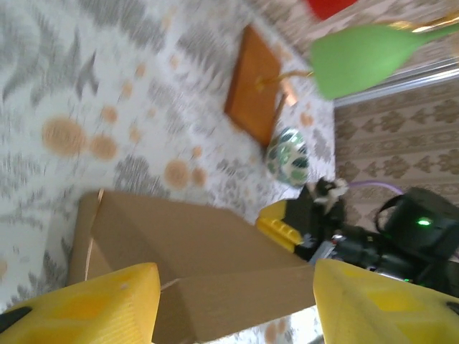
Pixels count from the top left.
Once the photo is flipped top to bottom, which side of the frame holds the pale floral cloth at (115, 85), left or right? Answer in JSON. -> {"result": "left"}
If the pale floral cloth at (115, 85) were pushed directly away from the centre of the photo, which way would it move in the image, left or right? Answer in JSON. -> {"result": "left"}
